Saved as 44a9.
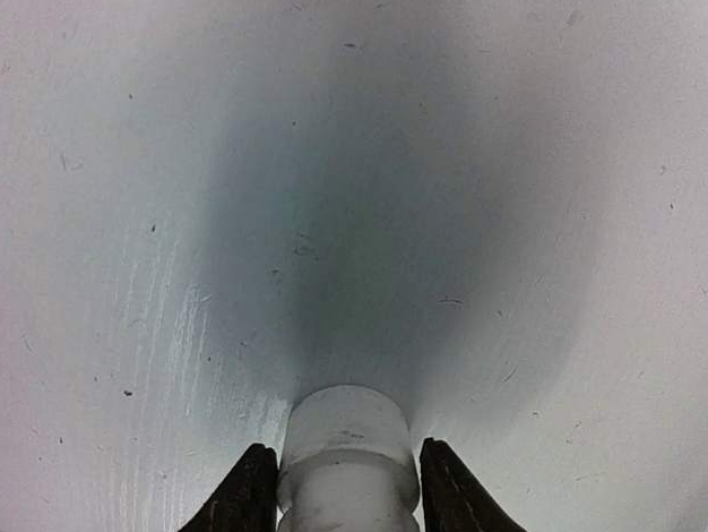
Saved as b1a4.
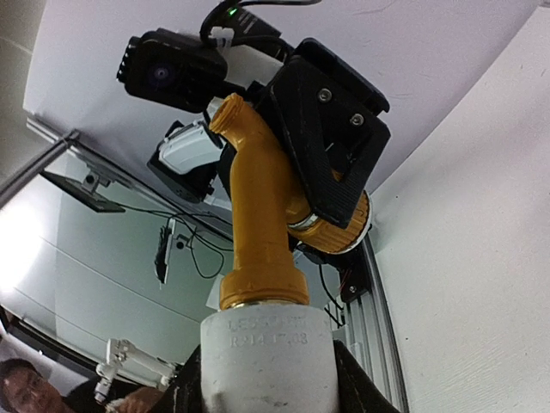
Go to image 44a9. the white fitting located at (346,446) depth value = 84 mm
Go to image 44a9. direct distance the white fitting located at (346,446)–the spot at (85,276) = 91 mm
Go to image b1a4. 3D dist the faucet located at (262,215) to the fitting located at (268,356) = 47 mm
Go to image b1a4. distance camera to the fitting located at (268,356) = 66 mm
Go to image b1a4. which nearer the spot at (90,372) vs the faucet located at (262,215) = the faucet located at (262,215)
